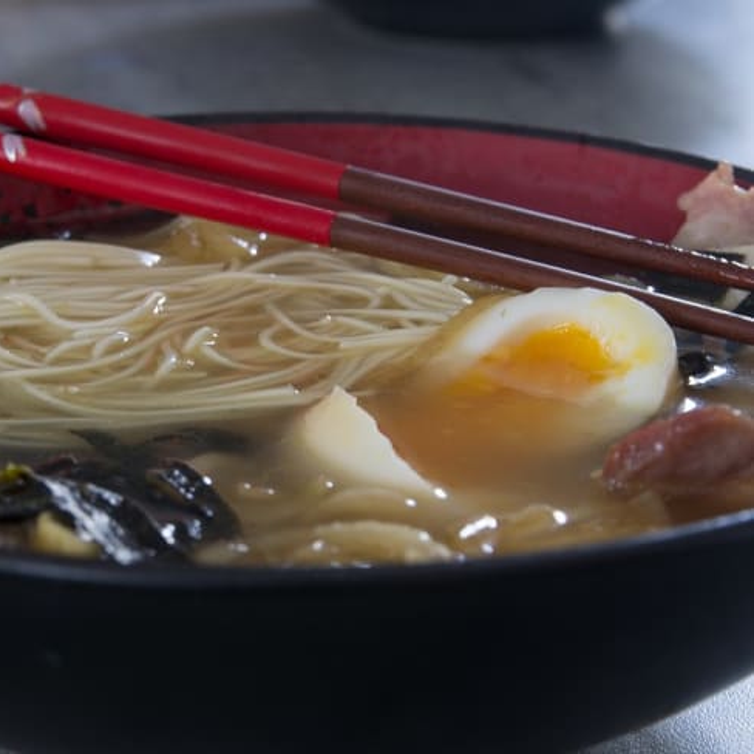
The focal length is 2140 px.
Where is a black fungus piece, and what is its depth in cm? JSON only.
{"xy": [112, 498], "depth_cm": 32.1}
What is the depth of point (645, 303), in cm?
38.6
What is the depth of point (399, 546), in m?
0.311
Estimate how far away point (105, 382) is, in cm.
38.5
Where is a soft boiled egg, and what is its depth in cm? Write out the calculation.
Location: (529, 383)
Edges: (387, 433), (671, 334)
Apparent size = √((671 - 387)² + (433 - 334)²) = 301 px
Physical size ≈ 5.3 cm
Distance from the camera = focal length · physical size / apparent size = 2140 · 5.3 / 301 = 37.7 cm
